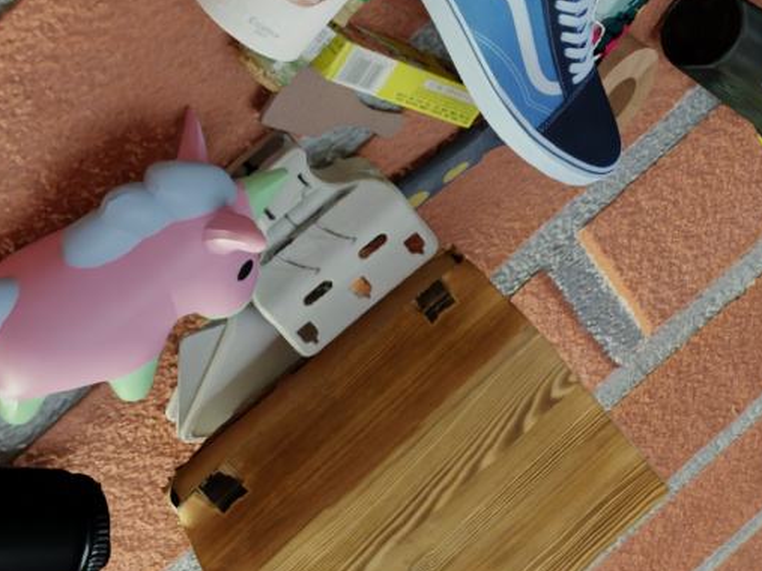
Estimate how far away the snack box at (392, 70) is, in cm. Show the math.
Edge pixels: (308, 48), (479, 112)
Actual size across the view ~ 12.0 cm
Apparent size = sqrt((479 - 308)**2 + (112 - 48)**2) = 183 px
Focal length ~ 1380 px
Distance from the camera = focal length * actual size / apparent size = 1380 * 12.0 / 183 = 90.5 cm
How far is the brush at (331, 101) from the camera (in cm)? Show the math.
Edge pixels: (286, 83), (391, 137)
Actual size across the view ~ 7.9 cm
Apparent size = sqrt((391 - 286)**2 + (137 - 83)**2) = 118 px
Distance from the camera = focal length * actual size / apparent size = 1380 * 7.9 / 118 = 92.4 cm
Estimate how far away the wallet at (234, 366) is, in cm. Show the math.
Edge pixels: (166, 416), (275, 328)
Actual size across the view ~ 10.1 cm
Apparent size = sqrt((275 - 166)**2 + (416 - 328)**2) = 140 px
Distance from the camera = focal length * actual size / apparent size = 1380 * 10.1 / 140 = 99.6 cm
